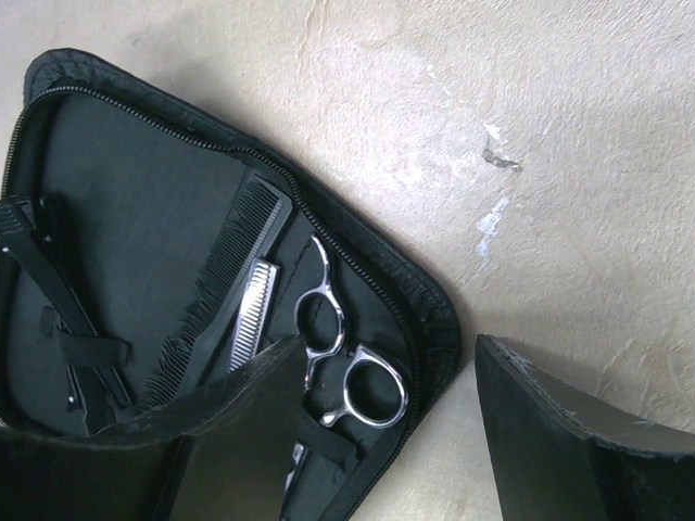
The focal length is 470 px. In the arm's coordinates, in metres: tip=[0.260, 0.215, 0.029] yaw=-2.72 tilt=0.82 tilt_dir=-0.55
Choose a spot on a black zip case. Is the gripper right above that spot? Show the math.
Black zip case: at (151, 198)
Spot straight below the gripper: (407, 340)
Error right in the image ~ -0.106 m
Error up in the image ~ 0.047 m
Image right, in the arm's axes = (cos(yaw), sin(yaw)) = (cos(-2.72), sin(-2.72)) = (-0.912, -0.409)
Image up, in the arm's axes = (-sin(yaw), cos(yaw)) = (0.409, -0.912)
Move = error right * image right + error up * image up = -0.106 * (-0.912, -0.409) + 0.047 * (0.409, -0.912) = (0.116, 0.000) m
Goal = tip + move = (0.260, 0.215) + (0.116, 0.000) = (0.376, 0.215) m
Length of the move = sqrt(0.116**2 + 0.000**2) = 0.116 m
Lined up (within 0.02 m)? 0.116 >= 0.02, so no
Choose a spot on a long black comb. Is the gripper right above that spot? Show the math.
Long black comb: at (260, 214)
Spot straight below the gripper: (407, 340)
Error right in the image ~ -0.059 m
Error up in the image ~ 0.041 m
Image right, in the arm's axes = (cos(yaw), sin(yaw)) = (cos(-2.72), sin(-2.72)) = (-0.912, -0.409)
Image up, in the arm's axes = (-sin(yaw), cos(yaw)) = (0.409, -0.912)
Move = error right * image right + error up * image up = -0.059 * (-0.912, -0.409) + 0.041 * (0.409, -0.912) = (0.071, -0.013) m
Goal = tip + move = (0.260, 0.215) + (0.071, -0.013) = (0.331, 0.202) m
Length of the move = sqrt(0.071**2 + (-0.013)**2) = 0.072 m
Lined up (within 0.02 m)? 0.072 >= 0.02, so no
